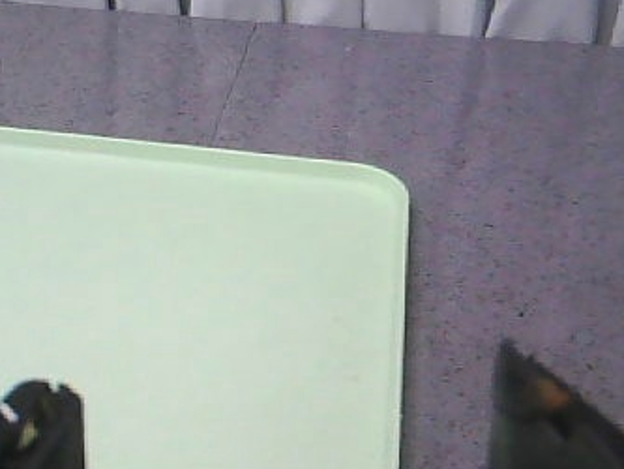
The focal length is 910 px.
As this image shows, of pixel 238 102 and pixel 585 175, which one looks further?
pixel 238 102

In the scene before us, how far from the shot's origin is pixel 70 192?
536 millimetres

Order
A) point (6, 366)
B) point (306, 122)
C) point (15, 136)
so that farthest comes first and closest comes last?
1. point (306, 122)
2. point (15, 136)
3. point (6, 366)

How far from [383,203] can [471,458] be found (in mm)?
187

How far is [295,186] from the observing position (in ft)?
1.802

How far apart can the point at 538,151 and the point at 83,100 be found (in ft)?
1.036

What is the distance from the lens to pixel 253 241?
19.79 inches

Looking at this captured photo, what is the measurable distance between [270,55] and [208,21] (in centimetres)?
8.8

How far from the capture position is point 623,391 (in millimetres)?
424

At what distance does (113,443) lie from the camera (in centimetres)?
38.4

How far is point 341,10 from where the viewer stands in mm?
758

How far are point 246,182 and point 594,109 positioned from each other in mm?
265

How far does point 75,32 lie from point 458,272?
0.420 metres

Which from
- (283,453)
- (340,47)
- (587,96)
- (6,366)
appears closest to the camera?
(283,453)

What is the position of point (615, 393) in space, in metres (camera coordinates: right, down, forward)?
(0.135, 0.070, 0.422)

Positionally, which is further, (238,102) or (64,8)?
(64,8)

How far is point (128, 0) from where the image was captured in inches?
31.24

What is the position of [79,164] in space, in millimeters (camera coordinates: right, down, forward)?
(-144, -44, 562)

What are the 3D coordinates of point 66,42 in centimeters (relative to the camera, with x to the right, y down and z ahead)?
(-19.9, -15.5, 73.0)

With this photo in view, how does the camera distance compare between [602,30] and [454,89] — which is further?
[602,30]

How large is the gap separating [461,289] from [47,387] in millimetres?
384

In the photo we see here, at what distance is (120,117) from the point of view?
24.68 inches

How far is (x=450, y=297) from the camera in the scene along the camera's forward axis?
47.4 cm
